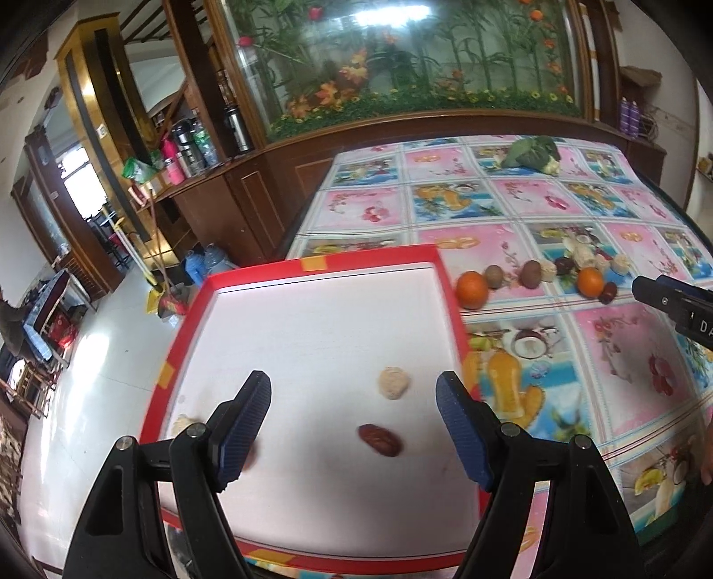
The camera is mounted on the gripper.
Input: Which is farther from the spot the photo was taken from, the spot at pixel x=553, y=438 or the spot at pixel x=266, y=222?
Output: The spot at pixel x=266, y=222.
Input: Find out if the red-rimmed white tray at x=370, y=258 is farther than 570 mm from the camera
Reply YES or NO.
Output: NO.
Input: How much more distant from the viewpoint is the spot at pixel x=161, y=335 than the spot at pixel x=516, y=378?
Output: About 1371 mm.
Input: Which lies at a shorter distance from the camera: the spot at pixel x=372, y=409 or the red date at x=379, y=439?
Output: The red date at x=379, y=439.
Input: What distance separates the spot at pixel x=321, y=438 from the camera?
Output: About 172 mm.
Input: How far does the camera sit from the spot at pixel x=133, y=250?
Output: About 1601 mm.
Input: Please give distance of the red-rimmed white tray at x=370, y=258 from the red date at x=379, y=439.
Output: About 172 mm.
